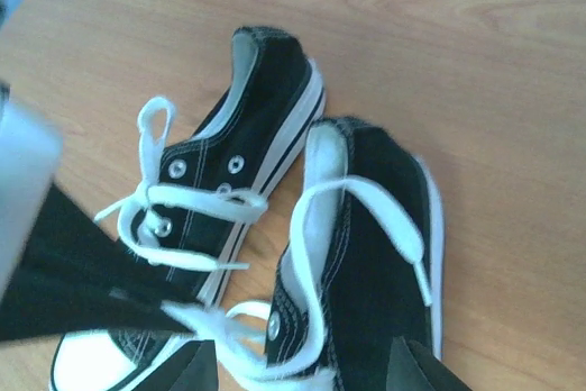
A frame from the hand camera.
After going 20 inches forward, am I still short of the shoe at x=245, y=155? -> No
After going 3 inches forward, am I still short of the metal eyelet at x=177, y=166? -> Yes
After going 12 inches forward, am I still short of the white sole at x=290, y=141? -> No
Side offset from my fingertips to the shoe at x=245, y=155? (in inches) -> About 1.3 inches left, I think.
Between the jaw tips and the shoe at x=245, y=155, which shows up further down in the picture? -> In the picture, the jaw tips appear further down.
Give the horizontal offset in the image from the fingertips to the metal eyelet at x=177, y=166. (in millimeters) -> Just about 74 millimeters left.
